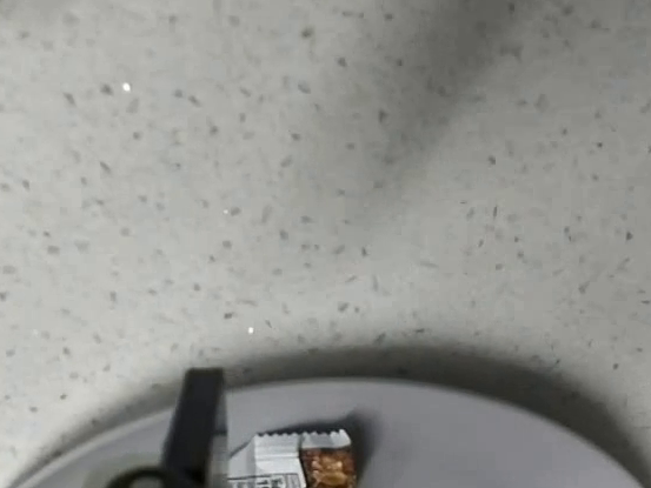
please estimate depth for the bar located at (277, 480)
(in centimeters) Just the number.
25.1
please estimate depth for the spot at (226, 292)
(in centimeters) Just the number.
23.5
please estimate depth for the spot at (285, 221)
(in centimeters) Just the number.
22.8
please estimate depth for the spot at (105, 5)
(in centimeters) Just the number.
19.9
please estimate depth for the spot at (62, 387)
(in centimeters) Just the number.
24.2
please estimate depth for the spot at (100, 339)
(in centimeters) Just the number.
23.7
